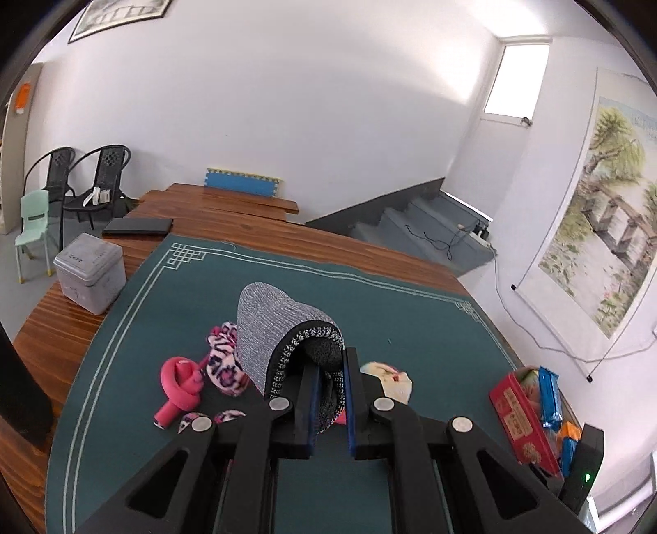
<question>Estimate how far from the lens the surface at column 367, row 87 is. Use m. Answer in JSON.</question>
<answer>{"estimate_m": 1.43}</answer>
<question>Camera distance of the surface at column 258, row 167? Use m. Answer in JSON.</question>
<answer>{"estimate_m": 1.68}</answer>
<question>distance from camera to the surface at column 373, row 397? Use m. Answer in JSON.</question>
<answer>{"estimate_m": 0.08}</answer>
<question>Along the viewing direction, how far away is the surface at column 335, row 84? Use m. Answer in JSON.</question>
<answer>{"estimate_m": 1.38}</answer>
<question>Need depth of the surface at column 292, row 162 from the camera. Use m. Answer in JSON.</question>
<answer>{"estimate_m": 1.72}</answer>
